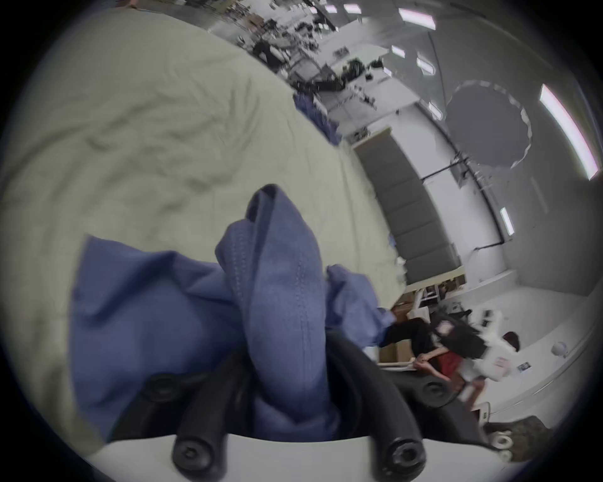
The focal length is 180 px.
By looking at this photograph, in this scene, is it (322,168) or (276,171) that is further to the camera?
(322,168)

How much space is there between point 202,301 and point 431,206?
3.979 ft

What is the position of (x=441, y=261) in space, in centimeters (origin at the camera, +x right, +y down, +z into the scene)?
(83.0, 11.5, 84.9)

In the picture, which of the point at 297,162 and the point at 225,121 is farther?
the point at 297,162

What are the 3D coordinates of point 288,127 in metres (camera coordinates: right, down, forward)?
(-0.035, -0.312, 0.422)

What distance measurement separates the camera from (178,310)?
0.324ft

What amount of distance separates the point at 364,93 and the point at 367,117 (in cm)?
75.6

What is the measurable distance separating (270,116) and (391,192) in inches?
38.58

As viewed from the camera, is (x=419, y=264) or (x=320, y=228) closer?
(x=320, y=228)

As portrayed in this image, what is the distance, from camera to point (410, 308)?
1.996 m

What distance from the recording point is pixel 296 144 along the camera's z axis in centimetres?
40.8

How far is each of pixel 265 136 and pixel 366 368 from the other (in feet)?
1.222

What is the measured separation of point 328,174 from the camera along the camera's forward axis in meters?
0.506

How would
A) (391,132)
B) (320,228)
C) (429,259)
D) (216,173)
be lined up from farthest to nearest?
1. (391,132)
2. (429,259)
3. (320,228)
4. (216,173)

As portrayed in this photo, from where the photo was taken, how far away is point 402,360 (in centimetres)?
149.4

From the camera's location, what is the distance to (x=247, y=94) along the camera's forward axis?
31.9 cm

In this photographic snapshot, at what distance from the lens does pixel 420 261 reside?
3.022 ft

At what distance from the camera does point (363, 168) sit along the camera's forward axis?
1.215m

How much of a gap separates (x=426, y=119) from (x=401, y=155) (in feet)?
28.359

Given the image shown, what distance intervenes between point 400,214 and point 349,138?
2.337 meters

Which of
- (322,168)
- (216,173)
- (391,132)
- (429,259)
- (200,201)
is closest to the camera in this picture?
(200,201)

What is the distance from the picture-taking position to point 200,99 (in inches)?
7.68

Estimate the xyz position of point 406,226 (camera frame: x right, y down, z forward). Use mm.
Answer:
(657, -97, 993)
